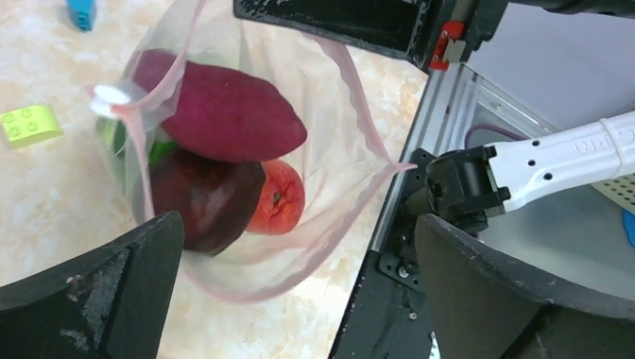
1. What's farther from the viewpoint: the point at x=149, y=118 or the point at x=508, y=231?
the point at x=508, y=231
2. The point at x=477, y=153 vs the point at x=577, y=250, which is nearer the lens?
the point at x=477, y=153
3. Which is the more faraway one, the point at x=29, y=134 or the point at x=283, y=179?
the point at x=29, y=134
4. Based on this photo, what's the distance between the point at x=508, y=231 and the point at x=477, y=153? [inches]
9.8 inches
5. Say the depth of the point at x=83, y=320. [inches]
3.1 inches
